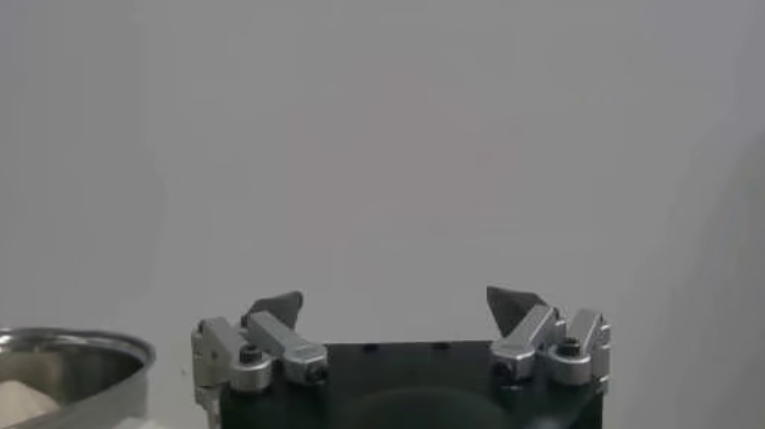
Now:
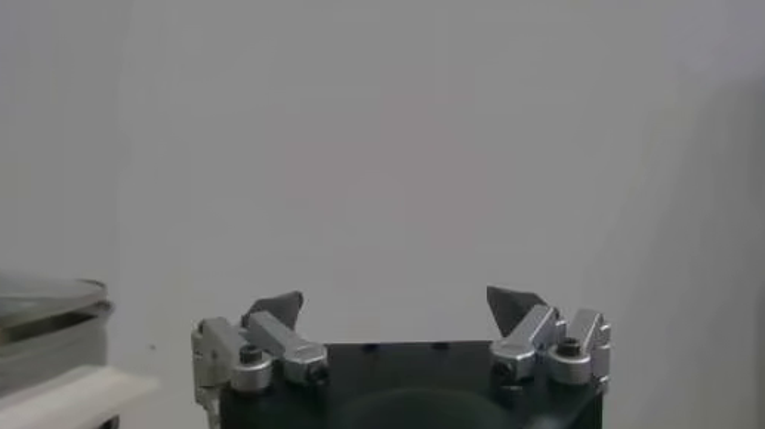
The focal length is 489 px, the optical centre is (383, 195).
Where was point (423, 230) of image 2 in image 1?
[449, 271]
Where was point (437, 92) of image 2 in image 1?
[467, 137]
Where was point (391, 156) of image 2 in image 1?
[419, 197]
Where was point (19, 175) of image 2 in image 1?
[66, 201]
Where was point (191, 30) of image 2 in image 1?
[231, 69]
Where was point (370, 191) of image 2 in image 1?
[398, 231]
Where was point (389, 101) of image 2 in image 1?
[420, 144]
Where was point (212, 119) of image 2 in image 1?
[248, 155]
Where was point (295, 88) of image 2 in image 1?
[328, 128]
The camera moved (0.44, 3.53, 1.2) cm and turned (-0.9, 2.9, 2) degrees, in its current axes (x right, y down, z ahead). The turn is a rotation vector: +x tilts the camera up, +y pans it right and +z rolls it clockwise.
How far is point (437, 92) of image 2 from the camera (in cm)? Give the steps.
In image 1: (467, 137)
Lens distortion: small
With the camera's turn undone = (467, 137) rotated by (0.9, -2.9, -2) degrees = (440, 127)
Parallax in y = 127 - 92 = 35 px
Pixels from centre = 127 - 195 = -68 px
Depth = (focal length × move down - pixels from centre × move ahead) / parallax = (489 × 3.53 - (-68) × 1.2) / 35 = (1726.17 - (-81.6)) / 35 = 1807.77 / 35 = 51.7 cm
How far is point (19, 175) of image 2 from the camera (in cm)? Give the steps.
In image 1: (66, 201)
Lens distortion: small
With the camera's turn undone = (66, 201) rotated by (0.9, -2.9, -2) degrees = (30, 205)
Parallax in y = 205 - 175 = 30 px
Pixels from centre = 205 - 195 = 10 px
Depth = (focal length × move down - pixels from centre × move ahead) / parallax = (489 × 3.53 - 10 × 1.2) / 30 = (1726.17 - 12) / 30 = 1714.17 / 30 = 57.1 cm
